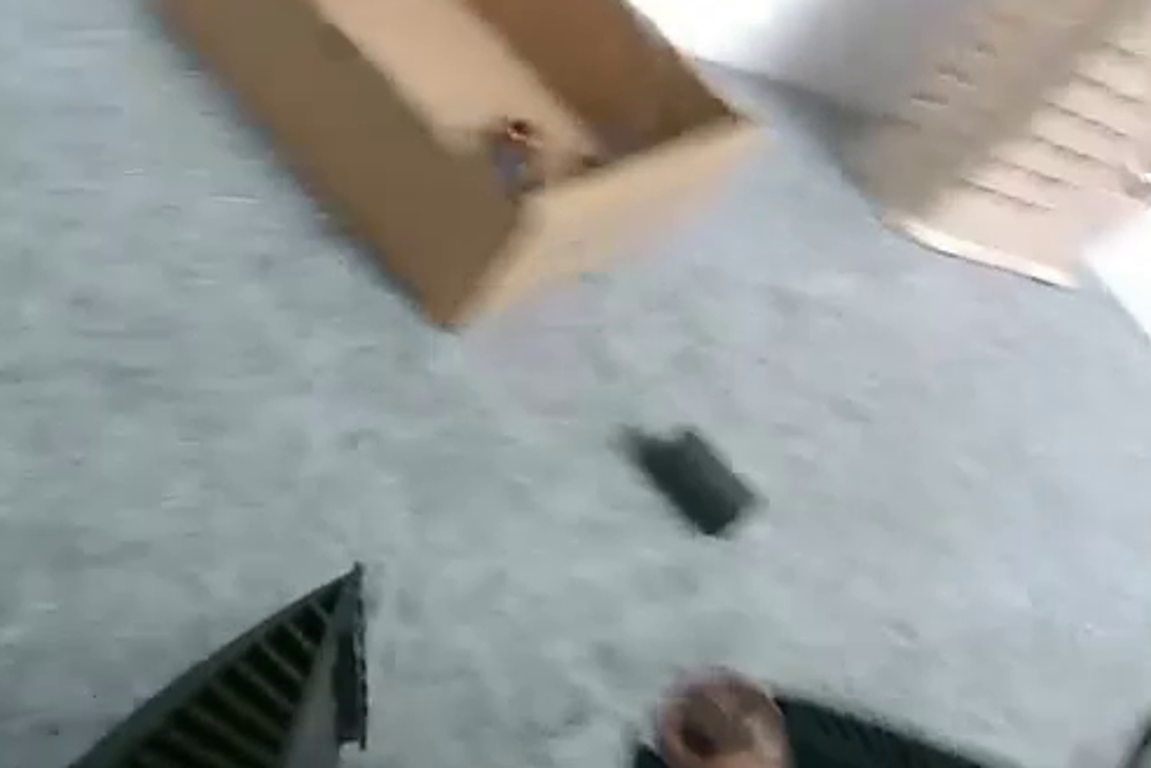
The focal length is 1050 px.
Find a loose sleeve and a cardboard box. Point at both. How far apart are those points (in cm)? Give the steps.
Loose sleeve: pixel (693, 478), depth ≈ 31.5 cm
Cardboard box: pixel (340, 111), depth ≈ 31.9 cm
Offset in the image plane ≈ 15.3 cm
Depth offset = 31.9 - 31.5 = 0.4 cm
Straight-line distance = √(offset in the image plane² + depth offset²) = √(15.3² + 0.4²) = 15.3 cm
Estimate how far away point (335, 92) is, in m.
0.32
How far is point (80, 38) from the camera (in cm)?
33.0
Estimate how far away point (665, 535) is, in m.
0.32
